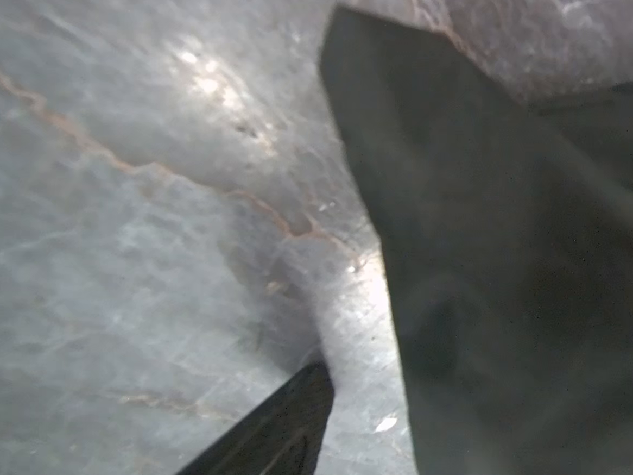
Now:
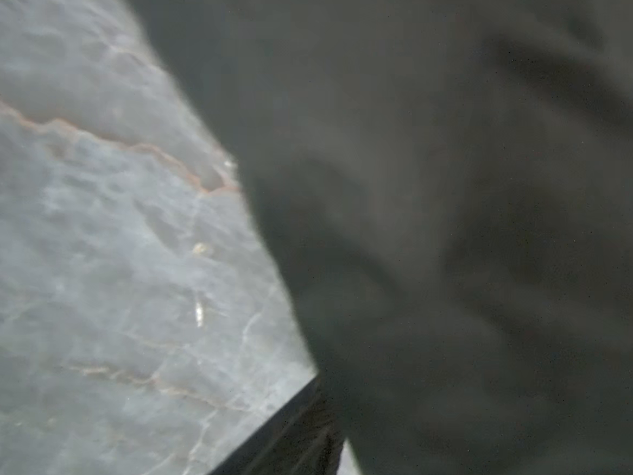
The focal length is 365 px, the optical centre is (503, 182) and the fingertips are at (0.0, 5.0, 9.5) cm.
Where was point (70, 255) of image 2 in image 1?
[136, 289]
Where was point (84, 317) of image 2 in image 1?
[136, 347]
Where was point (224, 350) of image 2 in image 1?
[276, 378]
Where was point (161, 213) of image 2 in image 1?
[242, 253]
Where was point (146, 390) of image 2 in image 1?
[186, 415]
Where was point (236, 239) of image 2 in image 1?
[313, 279]
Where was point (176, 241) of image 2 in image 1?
[252, 278]
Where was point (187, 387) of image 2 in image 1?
[230, 412]
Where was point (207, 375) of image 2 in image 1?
[253, 400]
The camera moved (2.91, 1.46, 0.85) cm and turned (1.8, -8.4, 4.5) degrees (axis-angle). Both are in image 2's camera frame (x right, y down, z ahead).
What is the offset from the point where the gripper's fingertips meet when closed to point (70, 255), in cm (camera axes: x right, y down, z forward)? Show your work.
Match in image 1: (136, 289)
Lens distortion: small
With the camera's turn undone = (136, 289) rotated by (-1.8, 8.4, -4.5) degrees = (236, 311)
Disparity in x = 236 - 70 = 166 px
Pixels from centre = 236 - 503 = -267 px
Depth = (focal length · move right - pixels from centre · move ahead) / disparity = (365 · 2.91 - (-267) · 0.85) / 166 = (1062.15 - (-226.95)) / 166 = 1289.1 / 166 = 7.8 cm
Right of the camera = (x - centre x) · depth / focal length = (70 - 503) · 7.8 / 365 = -9.3 cm
Down from the camera = (y - centre y) · depth / focal length = (255 - 182) · 7.8 / 365 = 1.6 cm
From the fingertips = (right, down, depth) - fingertips = (-9.3, 1.6, 7.8) - (0.0, 5.0, 9.5) = (-9.3, -3.4, -1.7) cm
Would closing now pinch that exact spot? no
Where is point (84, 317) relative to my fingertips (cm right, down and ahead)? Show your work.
Match in image 1: (136, 347)
Lens distortion: small
With the camera's turn undone = (136, 347) rotated by (-1.8, 8.4, -4.5) degrees = (238, 364)
Disparity in x = 238 - 84 = 154 px
Pixels from centre = 238 - 503 = -265 px
Depth = (focal length · move right - pixels from centre · move ahead) / disparity = (365 · 2.91 - (-265) · 0.85) / 154 = (1062.15 - (-225.25)) / 154 = 1287.4 / 154 = 8.4 cm
Right of the camera ≈ -9.7 cm
Down from the camera ≈ 2.9 cm
From the fingertips = (right, down, depth) - fingertips = (-9.7, 2.9, 8.4) - (0.0, 5.0, 9.5) = (-9.7, -2.1, -1.1) cm
Would closing now pinch that exact spot? no
